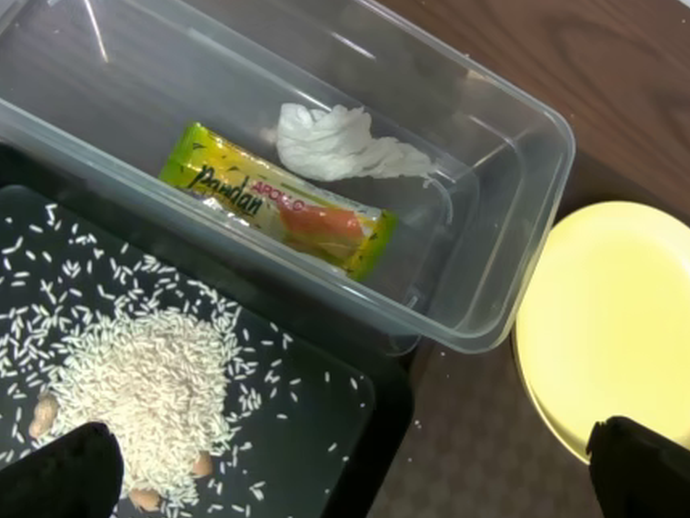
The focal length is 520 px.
Q: Tell me whether the yellow plate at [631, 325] sits left of the fingers.
A: no
Q: how far forward along the gripper's pointing direction is the yellow plate relative to the finger tips
Report lengths in cm.
A: 23.9
